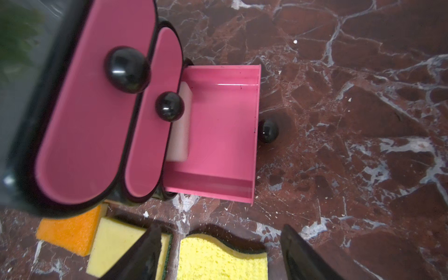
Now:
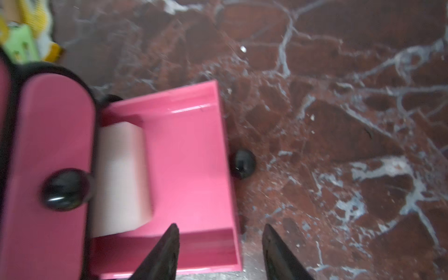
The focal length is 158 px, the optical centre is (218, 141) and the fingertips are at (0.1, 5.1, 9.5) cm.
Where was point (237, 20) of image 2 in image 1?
[292, 19]
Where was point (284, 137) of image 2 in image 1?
[323, 112]
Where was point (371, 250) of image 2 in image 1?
[391, 208]
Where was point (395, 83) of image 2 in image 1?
[426, 80]
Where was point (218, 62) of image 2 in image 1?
[273, 49]
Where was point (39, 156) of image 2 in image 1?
[158, 79]
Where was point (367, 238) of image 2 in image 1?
[388, 199]
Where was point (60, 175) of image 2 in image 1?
[169, 94]
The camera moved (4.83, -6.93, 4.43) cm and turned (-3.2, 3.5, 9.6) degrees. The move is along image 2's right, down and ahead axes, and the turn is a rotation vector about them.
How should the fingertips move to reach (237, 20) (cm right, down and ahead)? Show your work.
Match in image 1: (292, 19)
Lens distortion: small, but non-square pixels can throw off triangulation
Depth by eye ≈ 21.8 cm
Right of the camera ≈ 2.6 cm
Down from the camera ≈ -15.7 cm
Offset = (right, down, depth) - fingertips = (2.6, -15.7, 21.8) - (0.1, 5.1, 9.5) = (2.5, -20.8, 12.3) cm
Between the fingers? no
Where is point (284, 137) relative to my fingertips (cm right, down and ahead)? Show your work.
Match in image 1: (323, 112)
Lens distortion: small
With the camera's turn undone = (323, 112) rotated by (3.2, -3.5, -9.6) degrees = (304, 88)
Shift in y = 88 - 137 = -49 px
Pixels from centre = 88 - 141 = -53 px
Depth = (focal length * move down - pixels from centre * move ahead) / shift = (158 * (-6.93) - (-53) * 4.43) / (-49) = (-1094.94 - (-234.79)) / (-49) = -860.15 / (-49) = 17.6 cm
Right of the camera = (x - centre x) * depth / focal length = (284 - 218) * 17.6 / 158 = 7.4 cm
Down from the camera = (y - centre y) * depth / focal length = (137 - 141) * 17.6 / 158 = -0.4 cm
Offset = (right, down, depth) - fingertips = (7.4, -0.4, 17.6) - (0.1, 5.1, 9.5) = (7.3, -5.5, 8.1) cm
Between the fingers? no
